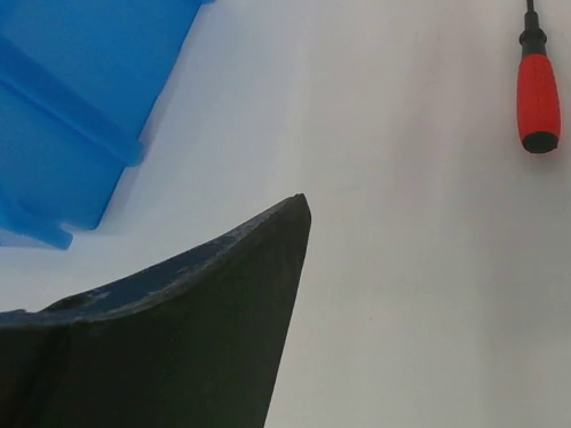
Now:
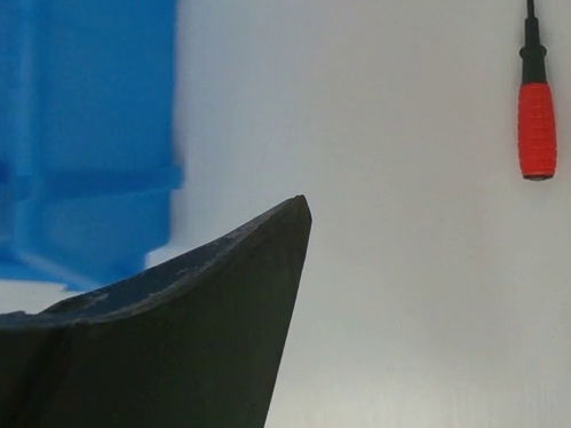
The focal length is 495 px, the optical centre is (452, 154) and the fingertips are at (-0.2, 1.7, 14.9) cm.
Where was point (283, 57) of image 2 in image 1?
[284, 50]
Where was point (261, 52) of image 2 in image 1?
[264, 46]
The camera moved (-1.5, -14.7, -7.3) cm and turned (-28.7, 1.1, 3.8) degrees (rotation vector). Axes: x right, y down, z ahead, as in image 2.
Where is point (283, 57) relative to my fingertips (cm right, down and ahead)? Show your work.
Match in image 1: (284, 50)
Lens distortion: small
Corrected for the turn = (284, 50) rotated by (28.7, -1.1, -3.8) degrees = (206, -255)
Shift in y = -255 - 57 = -312 px
Pixels from centre = -255 - 154 = -409 px
Depth = (focal length · move down - pixels from centre · move ahead) / shift = (495 · (-14.7) - (-409) · (-7.3)) / (-312) = (-7276.5 - 2985.7) / (-312) = -10262.2 / (-312) = 32.9 cm
Right of the camera = (x - centre x) · depth / focal length = (283 - 452) · 32.9 / 495 = -11.2 cm
Down from the camera = (y - centre y) · depth / focal length = (57 - 154) · 32.9 / 495 = -6.4 cm
Offset = (right, down, depth) - fingertips = (-11.2, -6.4, 32.9) - (-0.2, 1.7, 14.9) = (-11.0, -8.1, 18.0) cm
Would the fingertips close on that exact spot? no
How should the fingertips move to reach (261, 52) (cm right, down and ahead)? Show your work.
Match in image 1: (264, 46)
Lens distortion: small
Corrected for the turn = (264, 46) rotated by (28.7, -1.1, -3.8) degrees = (178, -259)
Shift in y = -259 - 52 = -311 px
Pixels from centre = -259 - 154 = -413 px
Depth = (focal length · move down - pixels from centre · move ahead) / shift = (495 · (-14.7) - (-413) · (-7.3)) / (-311) = (-7276.5 - 3014.9) / (-311) = -10291.4 / (-311) = 33.1 cm
Right of the camera ≈ -12.9 cm
Down from the camera ≈ -6.9 cm
Offset = (right, down, depth) - fingertips = (-12.9, -6.9, 33.1) - (-0.2, 1.7, 14.9) = (-12.7, -8.6, 18.2) cm
Would the fingertips close on that exact spot? no
